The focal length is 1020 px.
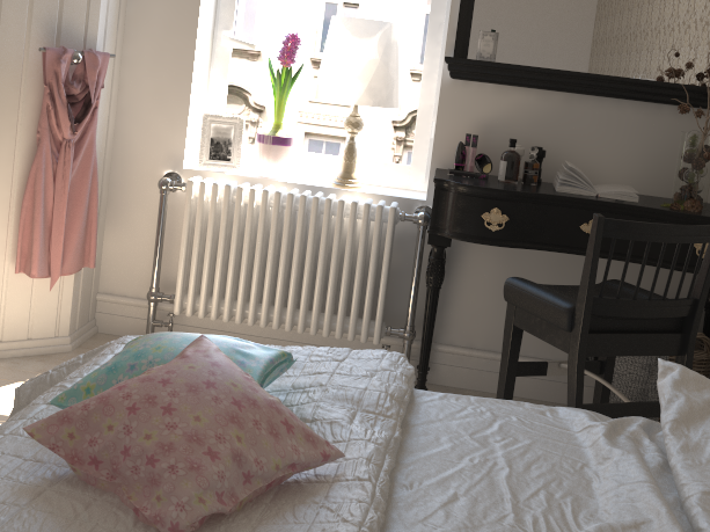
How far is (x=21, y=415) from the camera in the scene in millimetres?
1881

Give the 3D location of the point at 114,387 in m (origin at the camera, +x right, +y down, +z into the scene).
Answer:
(-0.39, 0.20, 1.69)

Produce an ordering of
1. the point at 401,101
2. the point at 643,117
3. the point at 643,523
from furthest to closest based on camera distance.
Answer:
the point at 401,101 > the point at 643,117 > the point at 643,523

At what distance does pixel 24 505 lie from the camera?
5.01 feet

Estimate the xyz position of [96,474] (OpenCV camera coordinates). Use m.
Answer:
(-0.40, 0.32, 1.61)

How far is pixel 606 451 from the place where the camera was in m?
2.03

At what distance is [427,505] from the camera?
1.76 meters

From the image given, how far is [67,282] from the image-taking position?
3763mm

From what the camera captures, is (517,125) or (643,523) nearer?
(643,523)

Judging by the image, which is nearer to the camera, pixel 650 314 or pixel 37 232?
pixel 650 314

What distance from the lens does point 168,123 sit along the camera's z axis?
12.9 feet

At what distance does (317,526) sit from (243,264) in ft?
7.76

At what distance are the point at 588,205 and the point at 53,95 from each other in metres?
1.87

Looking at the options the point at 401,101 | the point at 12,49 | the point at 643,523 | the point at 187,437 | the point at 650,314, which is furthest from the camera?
the point at 401,101

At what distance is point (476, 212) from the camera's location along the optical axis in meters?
3.44

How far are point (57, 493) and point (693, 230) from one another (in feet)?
6.44

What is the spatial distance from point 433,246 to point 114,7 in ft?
4.85

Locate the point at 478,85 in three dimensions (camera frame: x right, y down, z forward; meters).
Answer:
(0.46, -0.67, 3.77)

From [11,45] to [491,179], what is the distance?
1748 mm

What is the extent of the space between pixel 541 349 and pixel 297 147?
1.24 m

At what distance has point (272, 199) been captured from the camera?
3.81 metres

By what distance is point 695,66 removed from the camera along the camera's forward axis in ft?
12.0

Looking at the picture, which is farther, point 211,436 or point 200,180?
point 200,180
